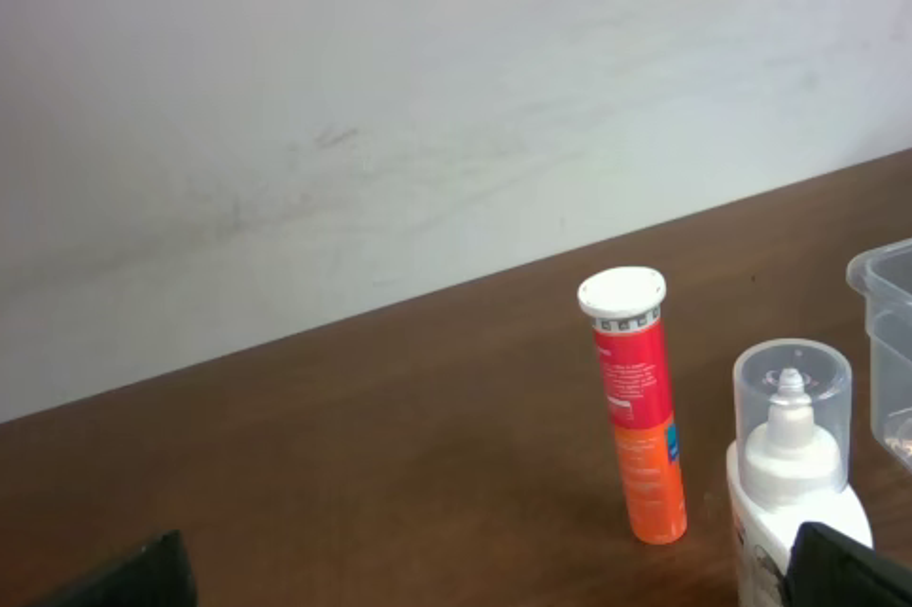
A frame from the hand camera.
If the arm picks up objects in order from the left of the image to the right, which does it grab first, the white cap at (621,292) or the white bottle at (789,490)?
the white cap
To crop the white bottle at (789,490) out of this picture while leaving the white cap at (621,292) in, which edge, right or left, should the crop come from?
right
